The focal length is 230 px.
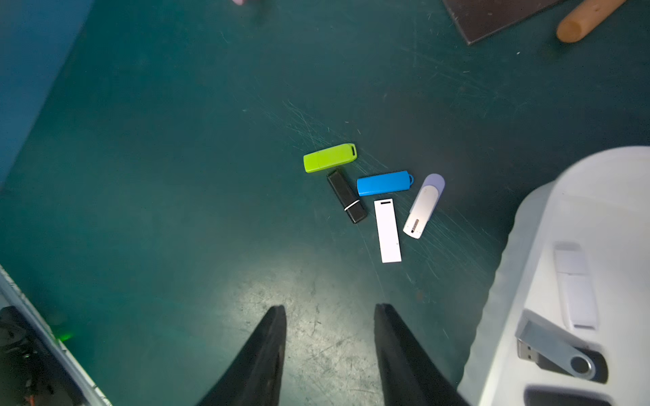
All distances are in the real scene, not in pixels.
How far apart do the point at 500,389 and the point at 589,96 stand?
0.820ft

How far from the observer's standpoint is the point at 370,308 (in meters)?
0.222

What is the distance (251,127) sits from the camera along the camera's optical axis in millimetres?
286

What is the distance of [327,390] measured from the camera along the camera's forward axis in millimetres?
220

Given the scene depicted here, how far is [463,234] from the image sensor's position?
212mm

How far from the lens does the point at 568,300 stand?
0.602 ft

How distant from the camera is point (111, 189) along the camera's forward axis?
32.6 centimetres

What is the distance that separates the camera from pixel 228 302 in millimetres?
258

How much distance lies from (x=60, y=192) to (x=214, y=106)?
285 millimetres

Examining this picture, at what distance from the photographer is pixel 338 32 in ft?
0.908

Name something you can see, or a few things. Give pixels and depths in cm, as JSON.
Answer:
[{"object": "swivel drive", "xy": [559, 351], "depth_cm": 17.5}, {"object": "green drive", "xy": [330, 157], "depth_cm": 24.5}, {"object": "pale drive", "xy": [575, 284], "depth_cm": 18.4}, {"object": "blue drive", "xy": [384, 183], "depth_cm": 22.9}, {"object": "black drive", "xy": [346, 195], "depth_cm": 23.6}, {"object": "storage box", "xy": [520, 246], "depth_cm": 16.0}]

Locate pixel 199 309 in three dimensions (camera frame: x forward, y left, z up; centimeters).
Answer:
(26.5, 14.4, -12.3)

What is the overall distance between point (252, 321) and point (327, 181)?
164 mm

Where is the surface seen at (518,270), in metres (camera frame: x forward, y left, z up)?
(0.150, -0.129, -0.046)

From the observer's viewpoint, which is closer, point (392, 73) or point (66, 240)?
point (392, 73)

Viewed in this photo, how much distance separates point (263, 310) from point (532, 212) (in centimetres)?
25.3

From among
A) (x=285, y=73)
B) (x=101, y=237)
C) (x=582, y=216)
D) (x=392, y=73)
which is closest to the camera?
(x=582, y=216)

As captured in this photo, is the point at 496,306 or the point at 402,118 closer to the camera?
the point at 496,306
